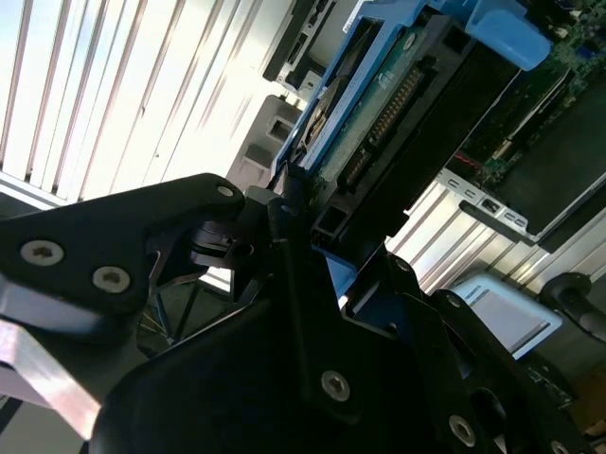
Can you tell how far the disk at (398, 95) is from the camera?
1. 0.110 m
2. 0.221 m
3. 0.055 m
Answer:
1
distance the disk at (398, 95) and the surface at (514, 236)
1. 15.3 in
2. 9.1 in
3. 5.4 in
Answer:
1
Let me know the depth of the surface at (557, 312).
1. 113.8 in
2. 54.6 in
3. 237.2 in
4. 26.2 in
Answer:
4
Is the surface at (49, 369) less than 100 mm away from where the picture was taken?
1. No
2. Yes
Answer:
2
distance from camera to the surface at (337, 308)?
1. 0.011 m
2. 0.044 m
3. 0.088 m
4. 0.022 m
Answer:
3
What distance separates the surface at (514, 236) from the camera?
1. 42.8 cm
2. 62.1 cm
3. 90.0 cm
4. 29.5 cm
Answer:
1
